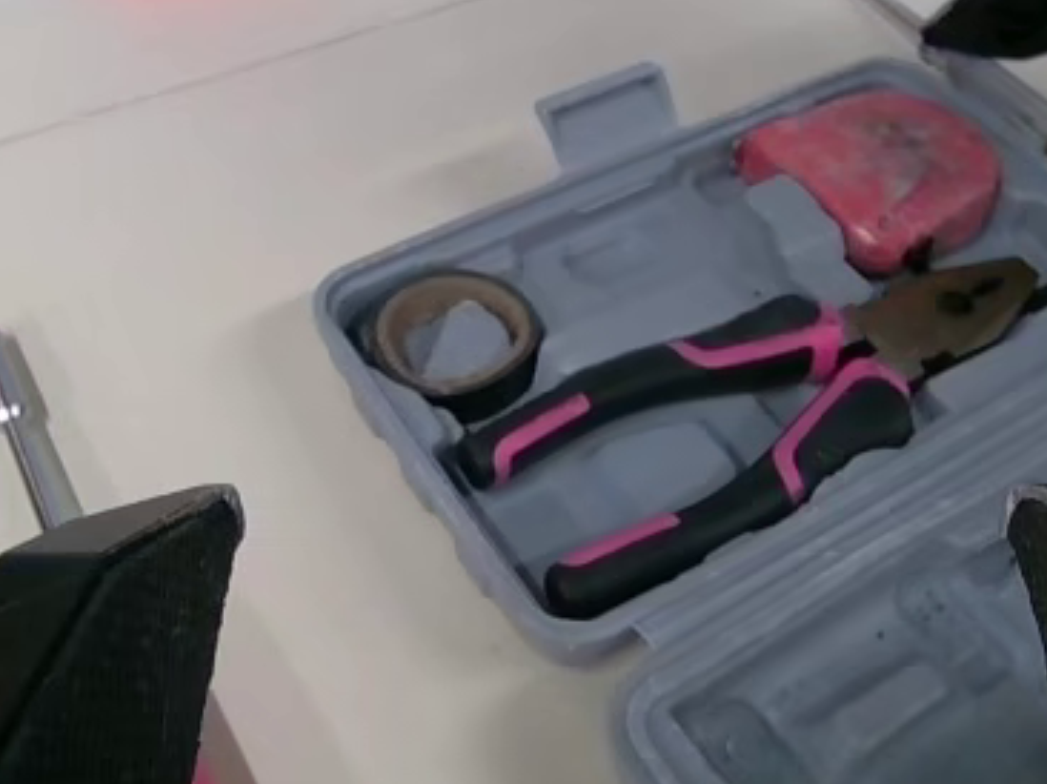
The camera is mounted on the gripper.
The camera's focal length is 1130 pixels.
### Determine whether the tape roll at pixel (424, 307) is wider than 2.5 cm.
yes

